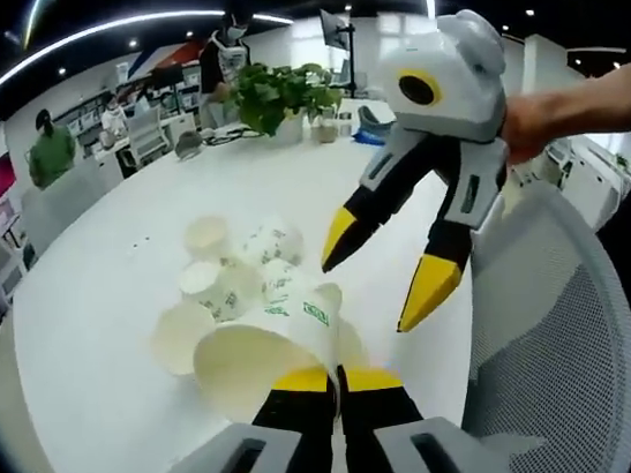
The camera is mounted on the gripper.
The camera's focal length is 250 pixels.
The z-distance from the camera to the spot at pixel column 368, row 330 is 0.26 m.
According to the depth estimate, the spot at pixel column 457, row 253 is 0.11 m from the camera.
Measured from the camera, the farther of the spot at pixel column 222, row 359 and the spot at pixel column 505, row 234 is the spot at pixel column 505, row 234.
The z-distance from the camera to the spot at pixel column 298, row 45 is 4.03 m.
